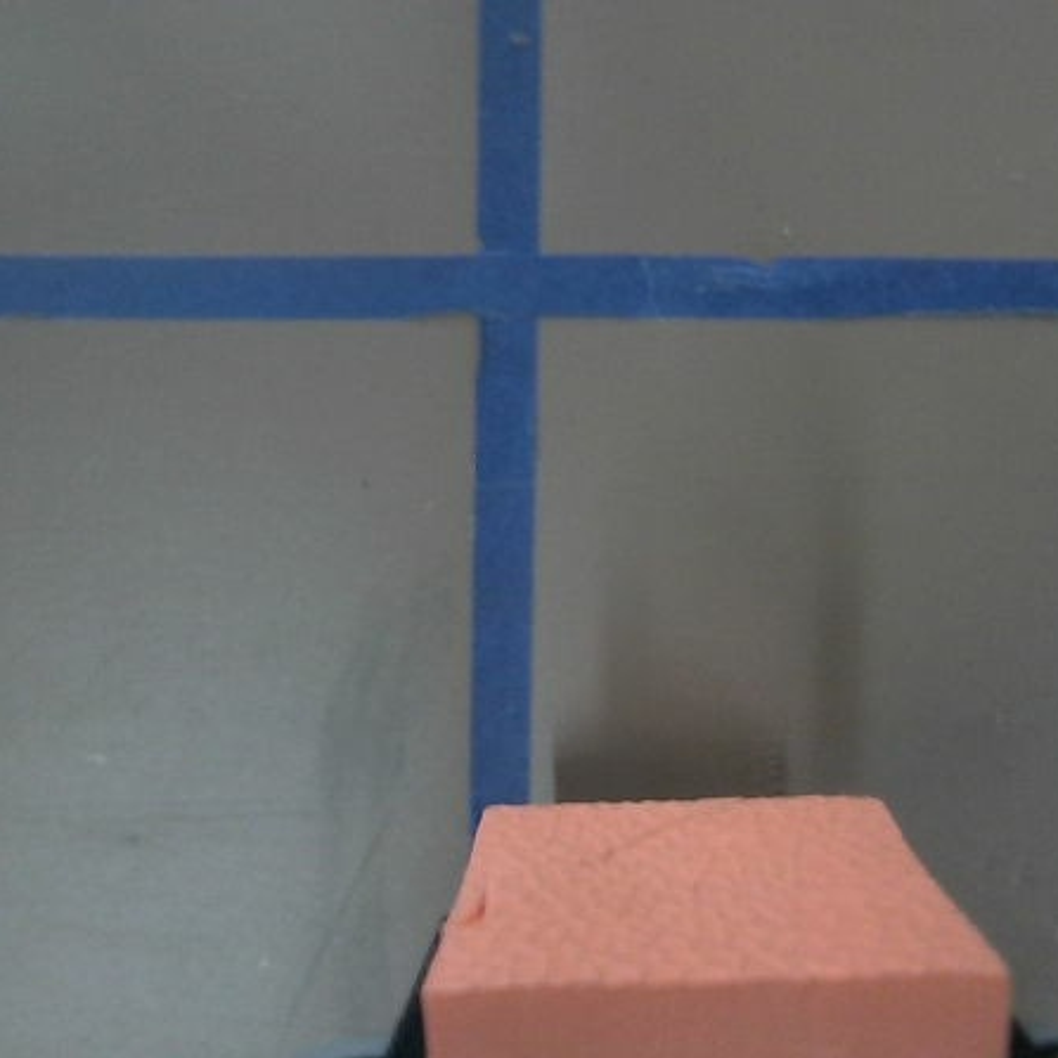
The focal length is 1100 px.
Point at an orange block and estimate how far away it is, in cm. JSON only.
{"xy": [659, 969], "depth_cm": 11.2}
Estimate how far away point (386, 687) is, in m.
0.18
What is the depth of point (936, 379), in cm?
17.2
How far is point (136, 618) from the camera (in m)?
0.18
